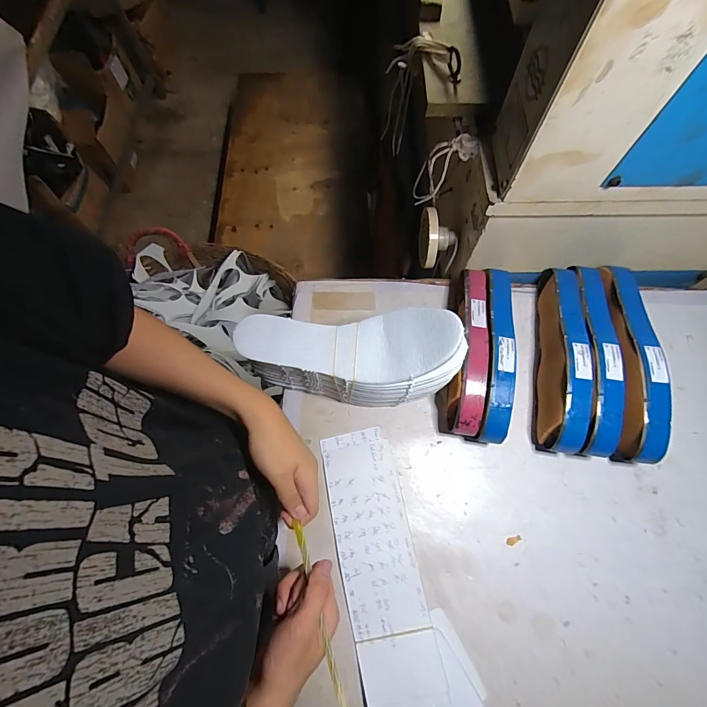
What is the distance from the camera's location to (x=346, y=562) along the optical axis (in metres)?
0.475

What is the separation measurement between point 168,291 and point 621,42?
0.988 metres

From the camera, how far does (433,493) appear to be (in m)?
0.508

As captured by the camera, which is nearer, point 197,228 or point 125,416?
point 125,416

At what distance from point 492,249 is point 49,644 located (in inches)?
23.49

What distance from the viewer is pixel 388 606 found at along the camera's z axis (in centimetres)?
46.2

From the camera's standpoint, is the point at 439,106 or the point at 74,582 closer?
the point at 74,582

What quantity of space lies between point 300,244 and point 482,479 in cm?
121.6

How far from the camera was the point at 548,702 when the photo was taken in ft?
1.416

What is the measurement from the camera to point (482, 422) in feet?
1.570

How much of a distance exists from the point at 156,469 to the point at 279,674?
0.697 ft

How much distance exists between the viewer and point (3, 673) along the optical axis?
16.8cm

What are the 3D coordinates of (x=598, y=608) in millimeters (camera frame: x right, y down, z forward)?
(308, 321, 462)

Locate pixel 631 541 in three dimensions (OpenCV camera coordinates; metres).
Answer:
(0.367, 0.248, 0.487)

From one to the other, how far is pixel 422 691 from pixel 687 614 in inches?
13.64

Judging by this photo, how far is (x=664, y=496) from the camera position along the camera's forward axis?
19.98 inches

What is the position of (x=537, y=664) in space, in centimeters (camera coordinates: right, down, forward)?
(22.2, 37.7, 44.5)

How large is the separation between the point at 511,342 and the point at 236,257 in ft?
2.643

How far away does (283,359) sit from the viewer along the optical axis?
0.437 m

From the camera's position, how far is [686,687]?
0.435 meters

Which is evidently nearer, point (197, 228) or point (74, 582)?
point (74, 582)

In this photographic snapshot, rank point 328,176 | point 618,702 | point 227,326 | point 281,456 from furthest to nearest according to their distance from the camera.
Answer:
point 328,176, point 227,326, point 618,702, point 281,456

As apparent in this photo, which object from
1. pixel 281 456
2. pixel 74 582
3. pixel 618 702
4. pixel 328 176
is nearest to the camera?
pixel 74 582
